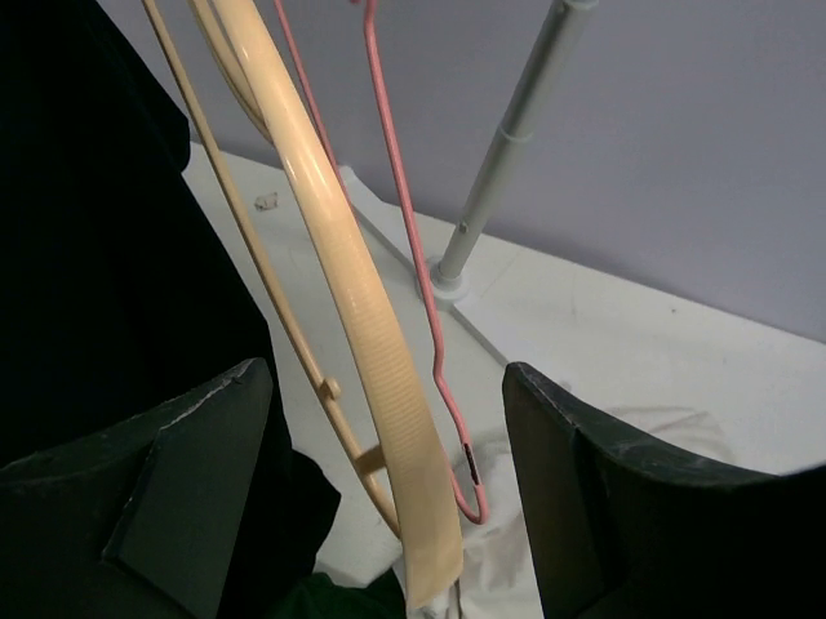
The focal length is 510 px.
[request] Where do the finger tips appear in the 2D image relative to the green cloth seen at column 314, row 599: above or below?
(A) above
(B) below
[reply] (A)
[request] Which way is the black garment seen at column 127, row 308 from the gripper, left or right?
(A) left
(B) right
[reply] (A)
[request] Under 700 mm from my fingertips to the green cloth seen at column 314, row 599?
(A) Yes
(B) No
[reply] (A)
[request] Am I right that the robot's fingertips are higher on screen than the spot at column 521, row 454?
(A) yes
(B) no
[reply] (A)
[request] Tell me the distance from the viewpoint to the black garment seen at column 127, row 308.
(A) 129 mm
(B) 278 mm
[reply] (B)
